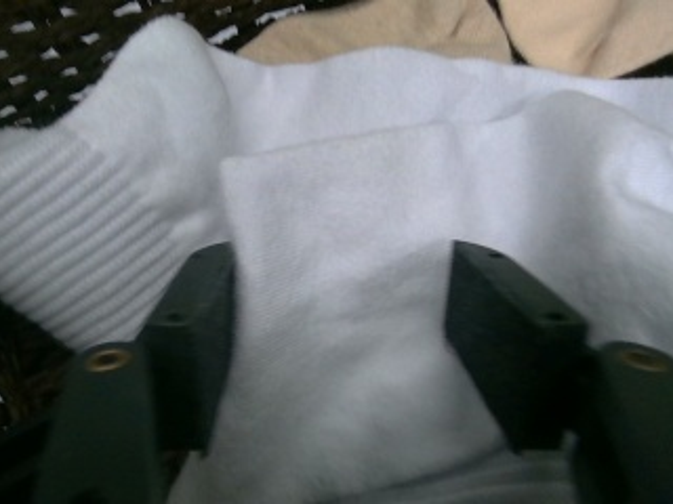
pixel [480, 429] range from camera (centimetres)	8.8
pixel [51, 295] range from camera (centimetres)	9.1
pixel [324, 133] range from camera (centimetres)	11.7
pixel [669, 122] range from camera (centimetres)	13.7
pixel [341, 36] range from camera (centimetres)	15.0
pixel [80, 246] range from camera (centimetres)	8.9
